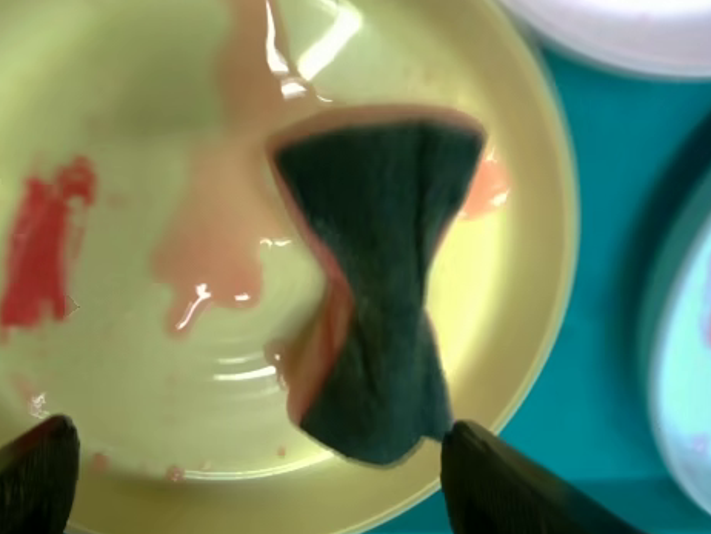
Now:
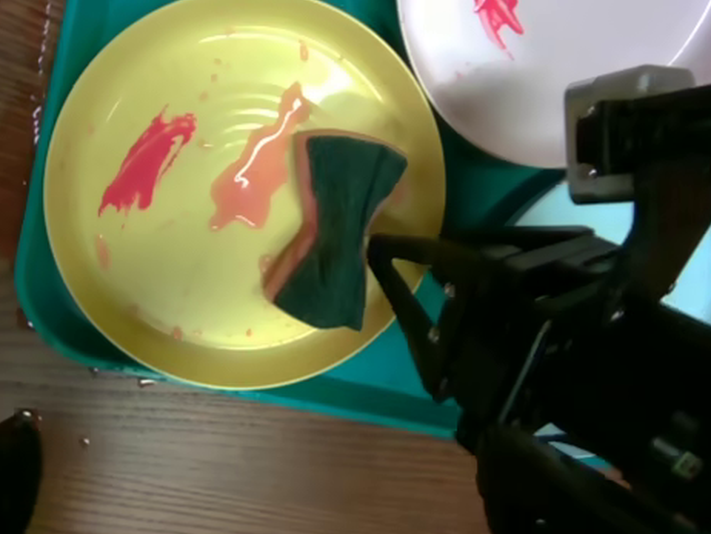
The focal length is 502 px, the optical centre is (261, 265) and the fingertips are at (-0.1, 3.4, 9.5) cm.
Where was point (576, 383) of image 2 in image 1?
out of view
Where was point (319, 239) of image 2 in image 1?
[356, 313]
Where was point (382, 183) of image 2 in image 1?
[442, 189]
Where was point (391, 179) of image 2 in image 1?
[459, 175]
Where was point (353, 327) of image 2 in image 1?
[437, 437]
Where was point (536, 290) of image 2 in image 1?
out of view
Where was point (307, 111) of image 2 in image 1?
[277, 88]
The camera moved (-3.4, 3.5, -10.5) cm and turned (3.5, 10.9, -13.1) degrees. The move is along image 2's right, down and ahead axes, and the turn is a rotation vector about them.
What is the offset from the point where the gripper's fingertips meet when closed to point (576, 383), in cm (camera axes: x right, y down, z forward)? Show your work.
In image 1: out of view, so can't triangulate
Depth by eye: about 16.3 cm
Right of the camera: about 10.4 cm
Down from the camera: about 3.9 cm
Offset = (right, down, depth) - fingertips = (10.4, 3.9, 16.3) - (-0.1, 3.4, 9.5) = (10.5, 0.5, 6.8) cm
Is that point where the fingertips would close? no
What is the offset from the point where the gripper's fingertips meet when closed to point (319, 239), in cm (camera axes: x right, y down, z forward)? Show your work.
In image 1: (356, 313)
Lens distortion: small
With the camera's turn undone = (356, 313) rotated by (-3.5, -10.9, 13.1) degrees = (244, 352)
Parallax in y = 352 - 239 = 113 px
Pixels from centre = 352 - 265 = 87 px
Depth = (focal length * move down - pixels from centre * move ahead) / parallax = (502 * 3.5 - 87 * (-10.5)) / 113 = (1757 - (-913.5)) / 113 = 2670.5 / 113 = 23.6 cm
Right of the camera = (x - centre x) * depth / focal length = (319 - 261) * 23.6 / 502 = 2.7 cm
Down from the camera = (y - centre y) * depth / focal length = (239 - 265) * 23.6 / 502 = -1.2 cm
Offset = (right, down, depth) - fingertips = (2.7, -1.2, 23.6) - (-0.1, 3.4, 9.5) = (2.8, -4.6, 14.1) cm
Is that point where the fingertips would close? no
